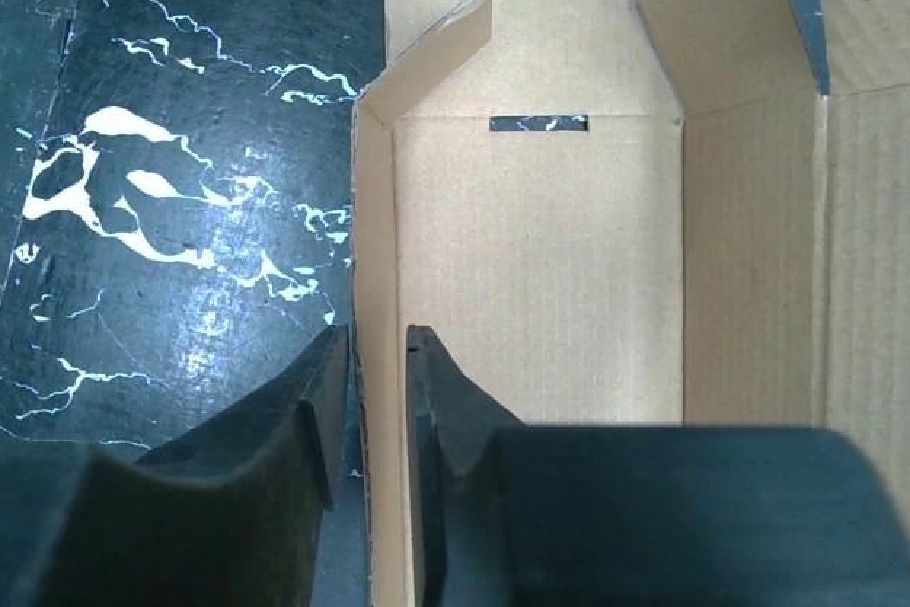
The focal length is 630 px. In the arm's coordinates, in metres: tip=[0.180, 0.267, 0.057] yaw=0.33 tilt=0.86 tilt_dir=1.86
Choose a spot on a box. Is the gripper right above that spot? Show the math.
Box: pixel (762, 278)
Going straight down, the gripper lands at: (371, 325)
Offset right in the picture ≈ 0.098 m
Offset up in the picture ≈ 0.013 m
Picture right, in the arm's axes = (cos(yaw), sin(yaw)) = (cos(0.33), sin(0.33)) = (0.946, 0.324)
Picture up, in the arm's axes = (-sin(yaw), cos(yaw)) = (-0.324, 0.946)
Move = offset right * picture right + offset up * picture up = 0.098 * (0.946, 0.324) + 0.013 * (-0.324, 0.946) = (0.088, 0.044) m
New position = tip + move = (0.180, 0.267) + (0.088, 0.044) = (0.268, 0.311) m
Length of the move = sqrt(0.088^2 + 0.044^2) = 0.098 m
Lined up (within 0.02 m)? 0.098 >= 0.02, so no
